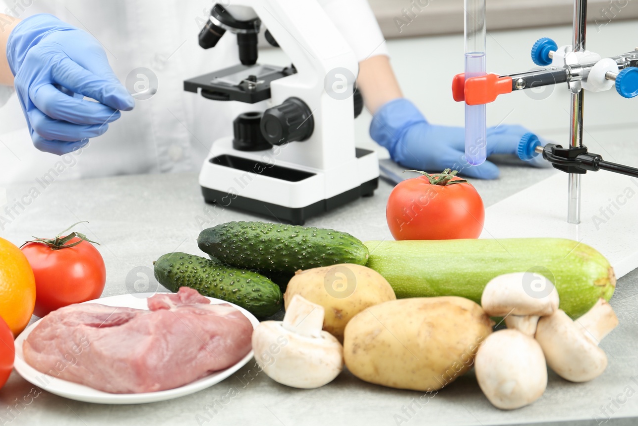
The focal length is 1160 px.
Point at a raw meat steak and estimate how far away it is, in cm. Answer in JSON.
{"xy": [139, 342], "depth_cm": 78.0}
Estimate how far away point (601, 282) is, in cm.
81.0
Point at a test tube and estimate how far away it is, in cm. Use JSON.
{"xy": [474, 60], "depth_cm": 85.7}
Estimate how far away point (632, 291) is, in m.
0.905
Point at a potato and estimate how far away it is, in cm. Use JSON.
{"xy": [416, 342], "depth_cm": 75.8}
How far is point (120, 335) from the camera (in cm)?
78.9
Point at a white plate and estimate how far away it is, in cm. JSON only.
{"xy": [118, 398], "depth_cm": 75.8}
